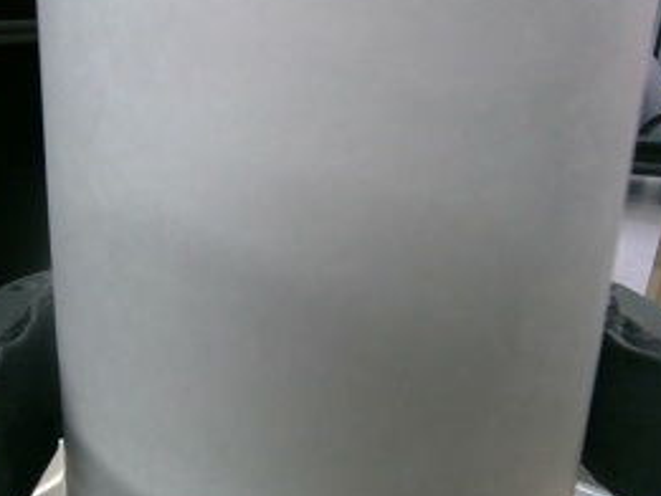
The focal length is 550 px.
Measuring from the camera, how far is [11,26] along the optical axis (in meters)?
0.904

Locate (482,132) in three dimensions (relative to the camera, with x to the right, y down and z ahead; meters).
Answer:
(0.013, -0.010, 0.049)

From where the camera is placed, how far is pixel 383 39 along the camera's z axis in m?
0.046

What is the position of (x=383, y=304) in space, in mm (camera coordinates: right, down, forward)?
(5, 5, 51)

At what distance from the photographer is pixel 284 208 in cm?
4.8

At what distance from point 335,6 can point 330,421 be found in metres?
0.037

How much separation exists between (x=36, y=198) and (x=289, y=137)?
44.28 inches

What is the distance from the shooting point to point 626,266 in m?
2.494

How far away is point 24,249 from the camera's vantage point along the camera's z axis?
3.300 ft

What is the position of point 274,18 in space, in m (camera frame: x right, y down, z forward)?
(-0.005, -0.019, 0.045)

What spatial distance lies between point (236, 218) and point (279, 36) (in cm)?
1.6

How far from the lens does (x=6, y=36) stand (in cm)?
90.0

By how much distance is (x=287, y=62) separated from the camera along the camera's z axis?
0.149 ft

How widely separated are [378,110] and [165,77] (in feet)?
0.061

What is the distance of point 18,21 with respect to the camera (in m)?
0.920

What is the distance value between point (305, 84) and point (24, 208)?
1.113 m

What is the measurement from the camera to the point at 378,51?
4.6 centimetres
